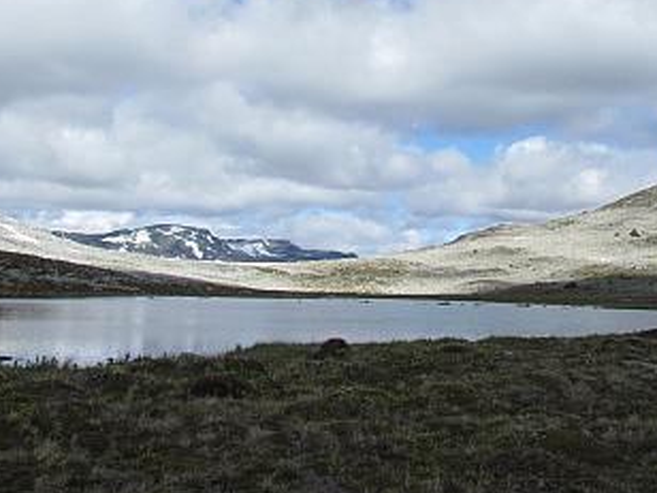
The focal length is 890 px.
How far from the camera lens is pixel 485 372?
113 ft

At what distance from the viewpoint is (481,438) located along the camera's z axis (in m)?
24.0

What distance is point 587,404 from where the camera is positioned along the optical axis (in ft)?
94.9

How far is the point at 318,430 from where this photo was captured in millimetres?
24120

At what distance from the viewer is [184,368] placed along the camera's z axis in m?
33.0

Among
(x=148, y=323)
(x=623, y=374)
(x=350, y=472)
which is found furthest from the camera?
(x=148, y=323)

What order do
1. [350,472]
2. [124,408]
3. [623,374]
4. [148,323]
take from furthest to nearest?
[148,323]
[623,374]
[124,408]
[350,472]

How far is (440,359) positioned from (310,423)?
13.6 m

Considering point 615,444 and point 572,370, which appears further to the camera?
point 572,370

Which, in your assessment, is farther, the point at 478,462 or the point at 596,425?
the point at 596,425

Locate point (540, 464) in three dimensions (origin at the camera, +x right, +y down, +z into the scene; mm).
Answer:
(5069, 5131, 21866)

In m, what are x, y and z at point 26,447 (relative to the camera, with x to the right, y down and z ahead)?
(-7.04, 4.62, 21.56)

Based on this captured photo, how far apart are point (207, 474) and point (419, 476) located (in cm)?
470

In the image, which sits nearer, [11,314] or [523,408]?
[523,408]

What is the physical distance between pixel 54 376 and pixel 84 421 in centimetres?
672

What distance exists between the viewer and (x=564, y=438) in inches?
936

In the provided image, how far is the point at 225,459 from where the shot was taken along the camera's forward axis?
21494mm

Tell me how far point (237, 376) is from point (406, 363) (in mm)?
7481

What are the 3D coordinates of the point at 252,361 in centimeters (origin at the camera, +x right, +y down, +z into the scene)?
(-295, 444, 3561)

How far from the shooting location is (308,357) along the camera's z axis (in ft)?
127

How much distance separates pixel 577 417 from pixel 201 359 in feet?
48.7

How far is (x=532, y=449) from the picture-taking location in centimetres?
2283

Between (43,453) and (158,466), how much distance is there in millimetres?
2630
